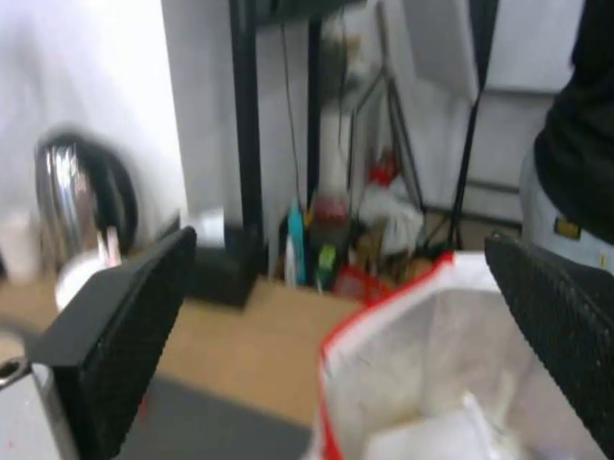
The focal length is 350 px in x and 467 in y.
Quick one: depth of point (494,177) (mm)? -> 2582
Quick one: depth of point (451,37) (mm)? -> 1350
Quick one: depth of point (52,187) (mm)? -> 714
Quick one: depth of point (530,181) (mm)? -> 916
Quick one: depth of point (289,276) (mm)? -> 1024
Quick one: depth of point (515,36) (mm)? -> 2089
